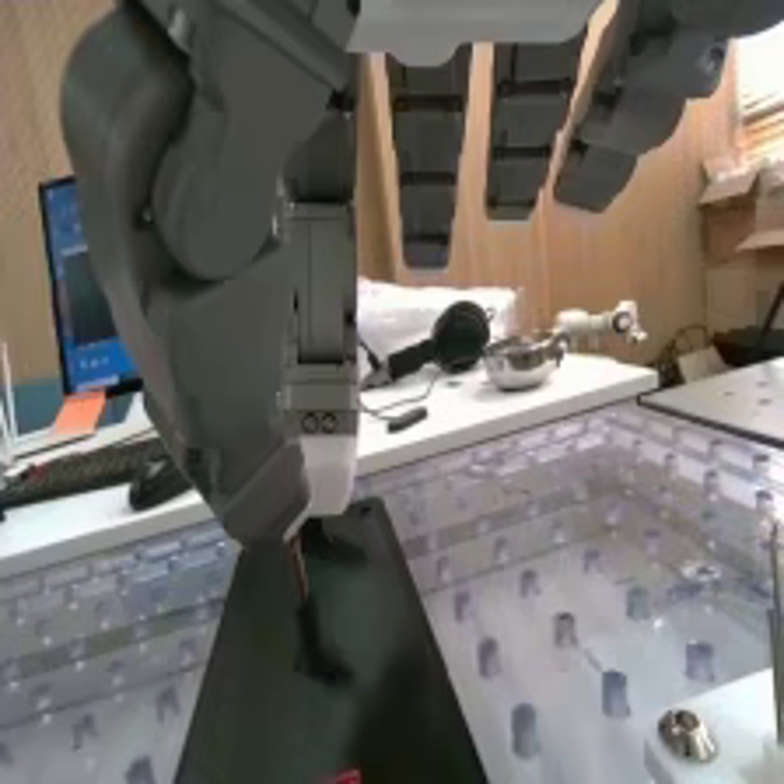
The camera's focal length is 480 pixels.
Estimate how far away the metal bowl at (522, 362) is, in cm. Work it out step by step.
Real span ≈ 10.9 cm
Edges: (488, 367), (561, 357)
Span in pixels = √((561 - 488)² + (367 - 357)²) = 74 px
Distance = focal length × real span / span in pixels = 480 × 10.9 / 74 = 70.7 cm
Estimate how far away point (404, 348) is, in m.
1.01
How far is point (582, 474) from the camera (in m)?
0.24
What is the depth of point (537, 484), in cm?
23.4
